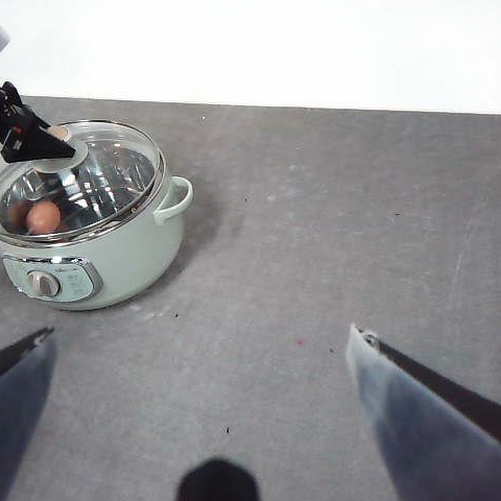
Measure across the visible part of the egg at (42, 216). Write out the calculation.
True span: about 4.4 cm
Opposite edges: (26, 218), (60, 215)
Apparent span = sqrt((60 - 26)^2 + (218 - 215)^2) = 34 px
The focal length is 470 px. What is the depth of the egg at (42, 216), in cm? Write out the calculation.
Depth = focal length * true span / apparent span = 470 * 4.4 / 34 = 60.8 cm
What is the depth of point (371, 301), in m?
0.572
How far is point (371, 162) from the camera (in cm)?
75.3
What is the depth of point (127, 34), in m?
0.906
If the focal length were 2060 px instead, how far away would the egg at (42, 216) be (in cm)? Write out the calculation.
Depth = focal length * true span / apparent span = 2060 * 4.4 / 34 = 266.6 cm
